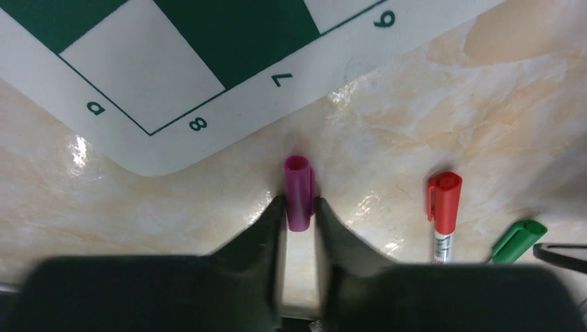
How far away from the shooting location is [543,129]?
13.1cm

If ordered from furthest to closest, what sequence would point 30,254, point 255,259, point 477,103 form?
1. point 30,254
2. point 477,103
3. point 255,259

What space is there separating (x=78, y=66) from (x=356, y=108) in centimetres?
9.5

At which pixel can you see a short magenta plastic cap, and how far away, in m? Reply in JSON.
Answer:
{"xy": [298, 186], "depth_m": 0.129}

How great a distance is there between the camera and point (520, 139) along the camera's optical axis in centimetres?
13.4

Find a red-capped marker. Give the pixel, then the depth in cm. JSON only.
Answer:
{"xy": [443, 207], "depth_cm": 14.7}

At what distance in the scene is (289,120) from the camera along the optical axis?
11.7 centimetres

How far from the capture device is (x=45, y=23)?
0.086m

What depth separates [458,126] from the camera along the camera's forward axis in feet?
0.412

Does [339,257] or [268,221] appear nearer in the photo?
[339,257]

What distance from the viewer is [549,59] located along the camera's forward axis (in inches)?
4.25

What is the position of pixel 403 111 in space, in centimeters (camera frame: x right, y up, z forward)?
(4.2, 2.2, 11.8)

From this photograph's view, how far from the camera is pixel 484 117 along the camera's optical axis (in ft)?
0.406

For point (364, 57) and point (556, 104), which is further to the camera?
point (556, 104)

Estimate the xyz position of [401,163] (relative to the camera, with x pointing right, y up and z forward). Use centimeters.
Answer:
(4.7, 0.1, 13.8)

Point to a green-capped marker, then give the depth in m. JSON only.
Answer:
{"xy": [519, 238], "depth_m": 0.180}

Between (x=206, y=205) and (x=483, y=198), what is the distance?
14.7cm

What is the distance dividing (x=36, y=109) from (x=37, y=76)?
15 millimetres

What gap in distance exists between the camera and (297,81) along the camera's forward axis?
105mm

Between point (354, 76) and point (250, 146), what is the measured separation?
0.163 feet
